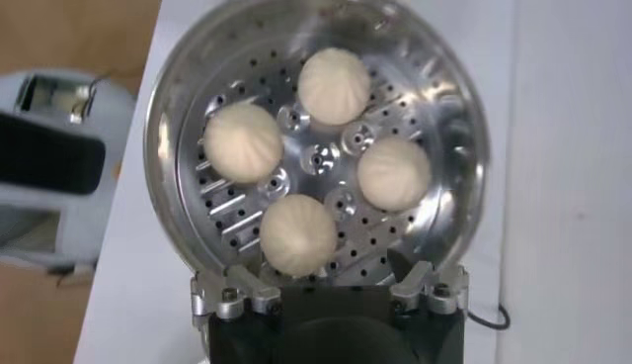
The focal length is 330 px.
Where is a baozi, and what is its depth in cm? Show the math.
Position in the image: (298, 232)
Opposite edges: (298, 194), (298, 277)
Apparent size = 277 - 194 = 83 px
True size ≈ 7.5 cm
Depth = focal length * true size / apparent size = 330 * 7.5 / 83 = 29.8 cm
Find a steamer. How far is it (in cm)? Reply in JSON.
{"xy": [463, 129], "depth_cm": 31.0}
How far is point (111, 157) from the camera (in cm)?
93.1
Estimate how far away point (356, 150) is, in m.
0.35
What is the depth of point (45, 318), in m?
1.06
